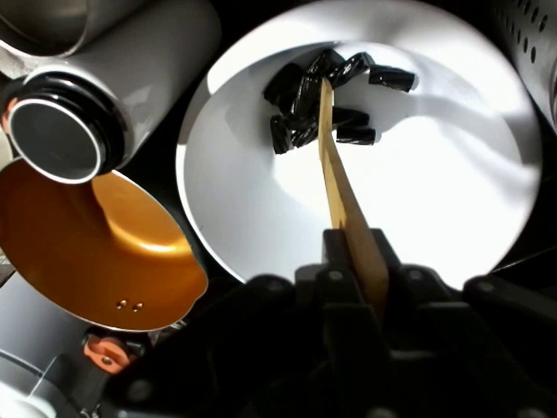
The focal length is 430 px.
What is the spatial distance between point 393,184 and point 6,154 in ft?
1.435

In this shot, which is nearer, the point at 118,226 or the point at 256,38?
the point at 256,38

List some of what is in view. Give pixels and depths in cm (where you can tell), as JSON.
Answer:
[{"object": "white bowl", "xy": [230, 192], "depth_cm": 41.2}, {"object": "wooden spoon", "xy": [332, 168]}]

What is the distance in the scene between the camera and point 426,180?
1.345 feet

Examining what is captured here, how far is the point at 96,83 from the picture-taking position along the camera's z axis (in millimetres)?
234

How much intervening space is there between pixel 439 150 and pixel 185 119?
0.230 meters

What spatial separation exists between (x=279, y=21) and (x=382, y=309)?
199 mm

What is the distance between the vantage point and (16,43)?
0.237m

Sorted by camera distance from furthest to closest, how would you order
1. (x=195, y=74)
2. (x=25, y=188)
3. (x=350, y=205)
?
(x=25, y=188) > (x=195, y=74) > (x=350, y=205)

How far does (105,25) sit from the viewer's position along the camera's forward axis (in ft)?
0.796

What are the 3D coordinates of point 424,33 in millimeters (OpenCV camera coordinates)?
(86, -103, 251)

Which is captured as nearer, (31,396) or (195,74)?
(195,74)

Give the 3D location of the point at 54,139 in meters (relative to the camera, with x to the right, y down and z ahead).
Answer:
(-0.125, -0.039, 0.237)

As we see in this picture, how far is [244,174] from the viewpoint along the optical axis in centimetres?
42.9

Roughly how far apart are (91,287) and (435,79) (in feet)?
1.448

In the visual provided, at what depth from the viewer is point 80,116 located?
0.739ft

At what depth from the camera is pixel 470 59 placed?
0.843 feet

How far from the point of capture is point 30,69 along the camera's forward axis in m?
0.396
